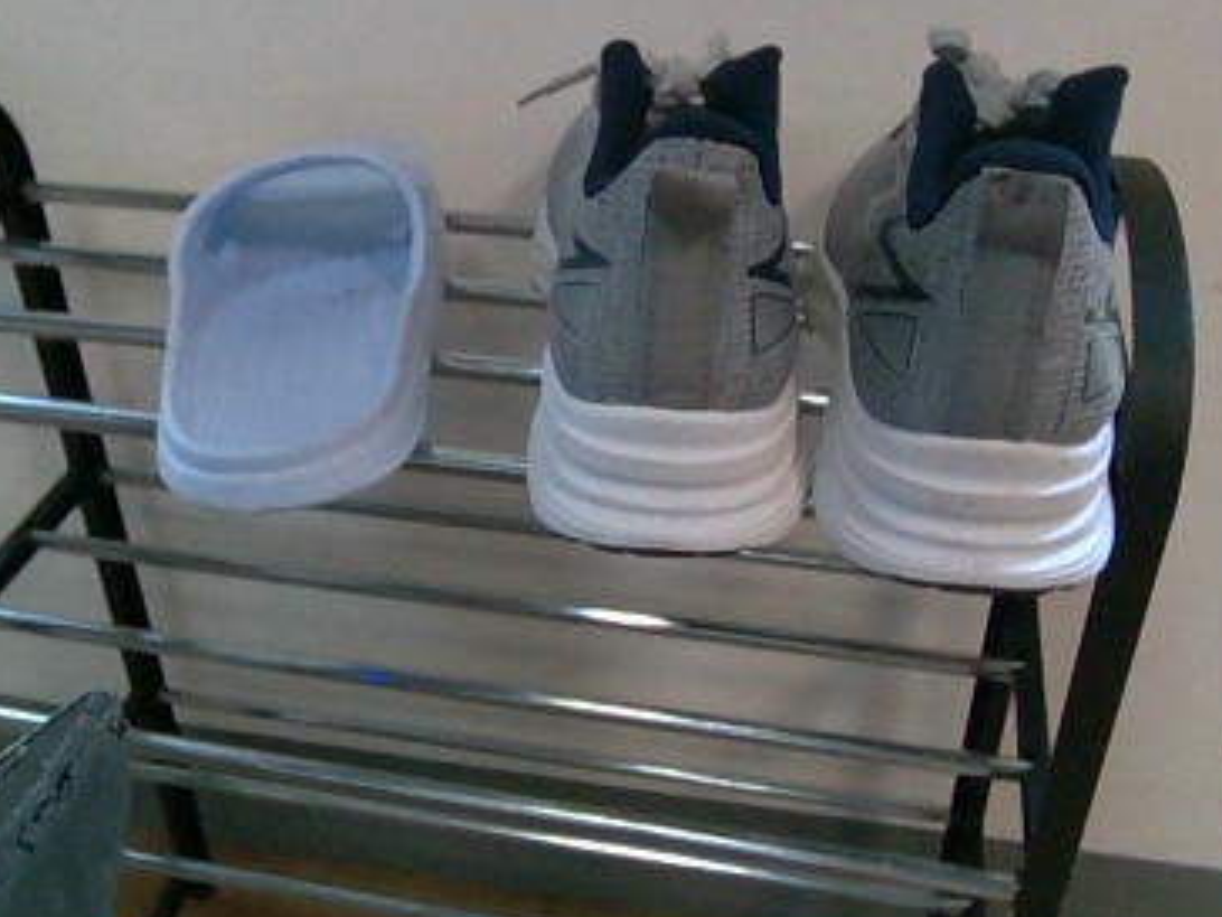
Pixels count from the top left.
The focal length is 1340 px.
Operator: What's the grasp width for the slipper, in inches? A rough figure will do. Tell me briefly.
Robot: The slipper: about 4 inches.
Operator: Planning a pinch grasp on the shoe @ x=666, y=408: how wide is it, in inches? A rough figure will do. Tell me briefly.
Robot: 3 inches
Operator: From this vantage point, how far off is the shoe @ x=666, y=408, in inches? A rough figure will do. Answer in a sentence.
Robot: That's 15 inches.
